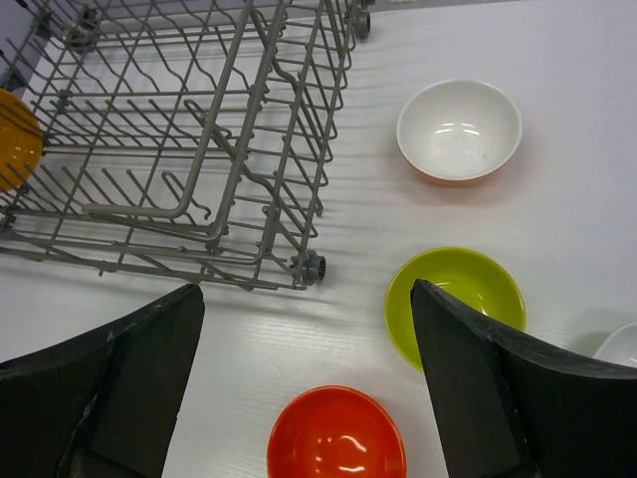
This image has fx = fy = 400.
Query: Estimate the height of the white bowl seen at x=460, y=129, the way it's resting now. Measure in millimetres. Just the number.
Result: 49
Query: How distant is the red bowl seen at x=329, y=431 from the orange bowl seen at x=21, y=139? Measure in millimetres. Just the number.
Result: 519
